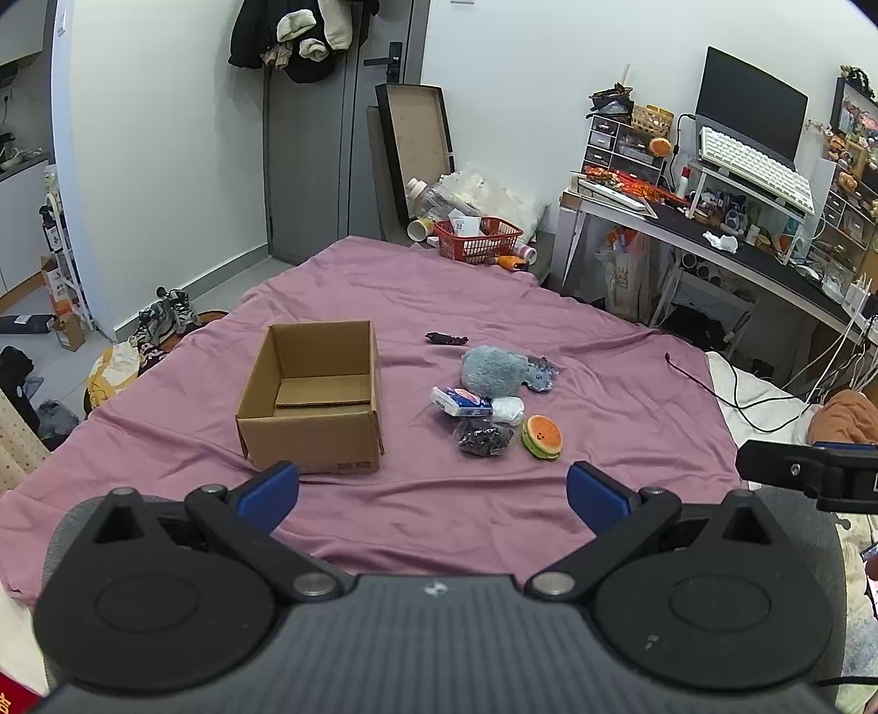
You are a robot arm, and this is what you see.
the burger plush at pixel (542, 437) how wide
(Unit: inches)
about 2.5 inches
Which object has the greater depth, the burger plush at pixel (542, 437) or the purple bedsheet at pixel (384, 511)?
the burger plush
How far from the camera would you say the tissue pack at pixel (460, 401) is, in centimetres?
about 50.7 centimetres
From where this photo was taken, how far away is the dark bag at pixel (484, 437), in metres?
about 0.489 metres
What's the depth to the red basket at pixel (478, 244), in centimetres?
about 94.3 centimetres
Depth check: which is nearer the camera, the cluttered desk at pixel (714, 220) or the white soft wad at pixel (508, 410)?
the white soft wad
